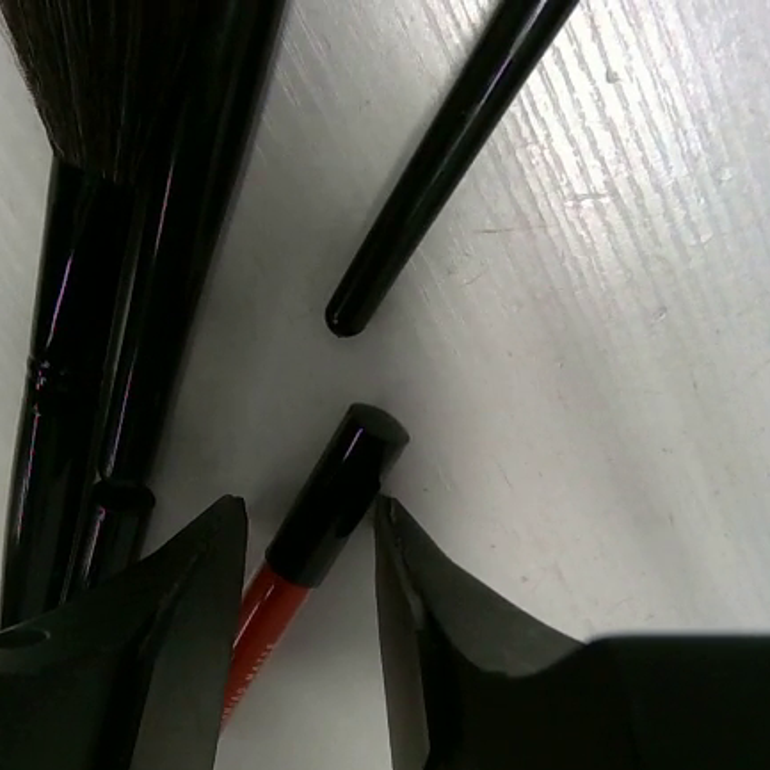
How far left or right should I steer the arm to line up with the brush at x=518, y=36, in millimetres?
Right: 33 mm
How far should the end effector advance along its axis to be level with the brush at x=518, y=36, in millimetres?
~31 mm
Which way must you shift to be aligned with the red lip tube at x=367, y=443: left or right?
Right
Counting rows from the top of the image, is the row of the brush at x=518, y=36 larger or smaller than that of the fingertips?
Smaller
